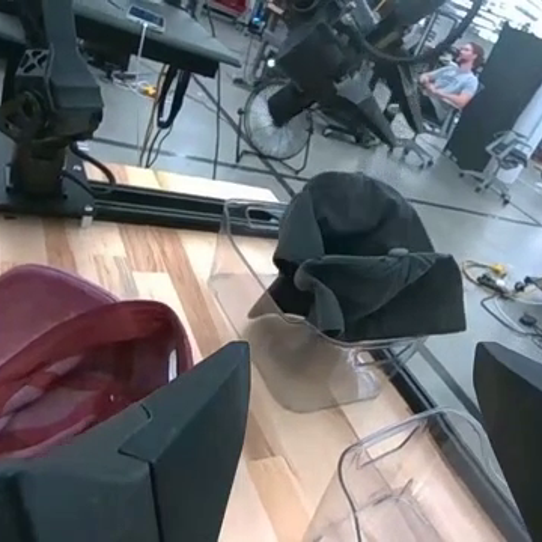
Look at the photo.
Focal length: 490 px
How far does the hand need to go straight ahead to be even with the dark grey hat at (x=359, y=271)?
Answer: Still 12.0 inches.
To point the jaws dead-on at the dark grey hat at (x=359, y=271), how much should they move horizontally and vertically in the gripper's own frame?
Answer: Move 1.0 inches right and 3.7 inches down.
